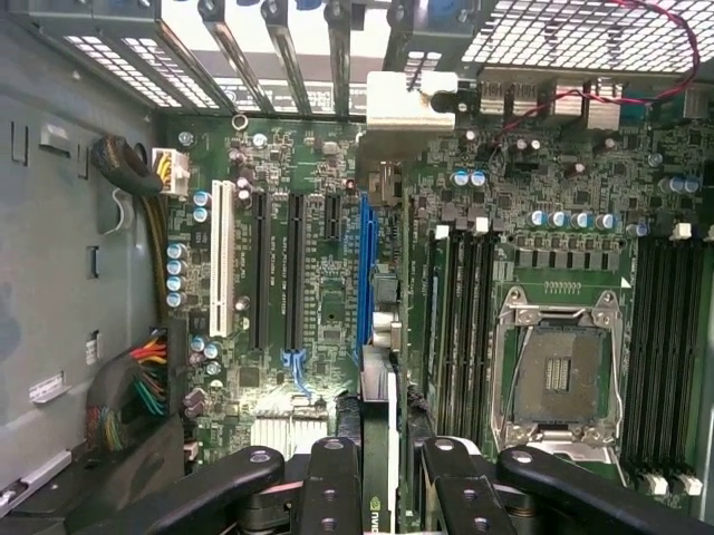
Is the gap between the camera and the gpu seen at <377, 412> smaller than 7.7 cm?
no
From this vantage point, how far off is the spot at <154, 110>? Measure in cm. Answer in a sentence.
Along the camera's viewing axis, the spot at <154, 110> is 23.8 cm out.
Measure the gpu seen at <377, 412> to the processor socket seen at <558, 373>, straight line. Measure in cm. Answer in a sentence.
The segment joining the gpu seen at <377, 412> and the processor socket seen at <558, 373> has a length of 17.0 cm.
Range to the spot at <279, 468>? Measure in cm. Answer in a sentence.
The spot at <279, 468> appears at a camera distance of 9.5 cm.
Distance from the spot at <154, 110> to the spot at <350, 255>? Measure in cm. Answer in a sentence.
The 3D distance between the spot at <350, 255> and the spot at <154, 110> comes to 13.4 cm.
